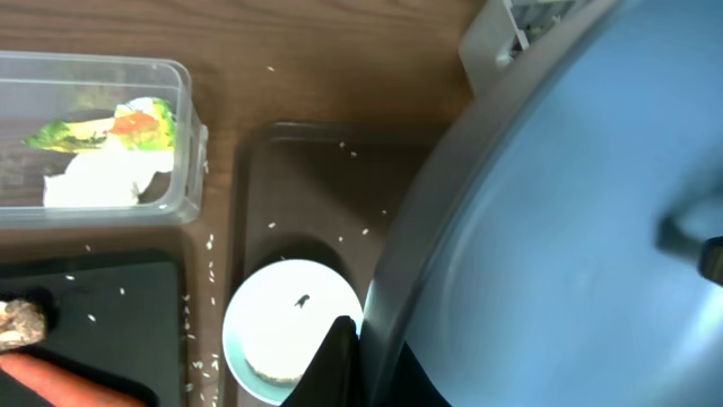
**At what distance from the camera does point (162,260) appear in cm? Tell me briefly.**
Approximately 35.6cm.

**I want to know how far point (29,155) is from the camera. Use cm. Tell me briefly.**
Estimated at 36.1cm.

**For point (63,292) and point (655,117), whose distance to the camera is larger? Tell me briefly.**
Probably point (63,292).

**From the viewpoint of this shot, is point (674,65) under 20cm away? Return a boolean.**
true

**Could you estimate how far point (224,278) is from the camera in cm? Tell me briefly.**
Roughly 36.1cm.

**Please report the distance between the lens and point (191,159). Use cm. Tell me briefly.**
About 33.0cm from the camera.

